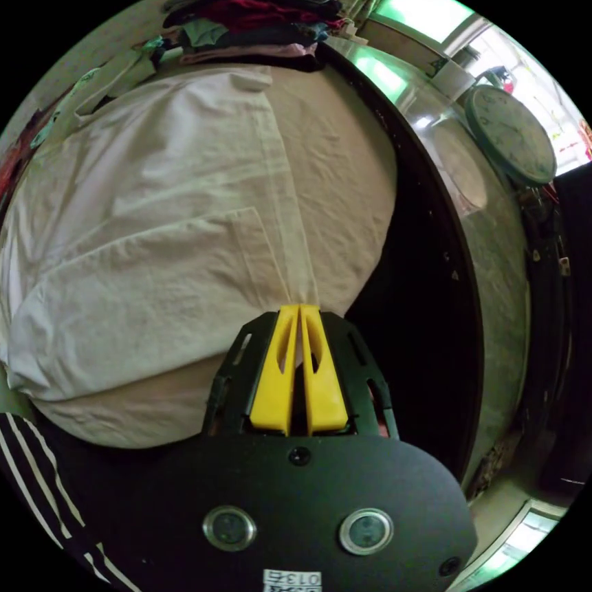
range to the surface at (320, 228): 7.6 in
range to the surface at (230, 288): 6.6 in
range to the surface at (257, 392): 2.6 in
